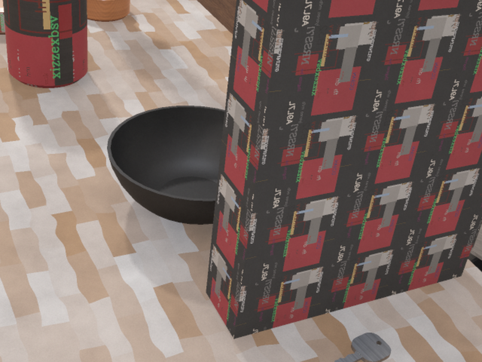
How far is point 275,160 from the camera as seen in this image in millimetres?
446

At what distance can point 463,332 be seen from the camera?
557mm

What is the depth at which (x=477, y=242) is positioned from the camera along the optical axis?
189.6 cm

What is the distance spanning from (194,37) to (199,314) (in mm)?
516

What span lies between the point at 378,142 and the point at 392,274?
13.6 centimetres

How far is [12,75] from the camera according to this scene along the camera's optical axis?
2.654 feet

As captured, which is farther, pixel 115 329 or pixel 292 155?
pixel 115 329

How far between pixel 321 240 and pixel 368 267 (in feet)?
0.203

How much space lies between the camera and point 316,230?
0.499m

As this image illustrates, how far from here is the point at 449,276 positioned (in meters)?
0.603

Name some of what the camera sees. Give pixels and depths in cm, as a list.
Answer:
- key (367, 349): 52.7 cm

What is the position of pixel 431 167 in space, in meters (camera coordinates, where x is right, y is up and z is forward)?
(0.135, 0.009, 0.515)

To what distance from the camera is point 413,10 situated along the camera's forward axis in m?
0.428

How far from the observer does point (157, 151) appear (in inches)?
27.05

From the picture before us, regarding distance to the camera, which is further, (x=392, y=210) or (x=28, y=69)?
(x=28, y=69)

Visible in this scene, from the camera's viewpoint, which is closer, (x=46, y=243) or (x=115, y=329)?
(x=115, y=329)

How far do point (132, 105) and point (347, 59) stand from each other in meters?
0.411

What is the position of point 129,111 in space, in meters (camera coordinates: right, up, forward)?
(-0.120, 0.075, 0.785)
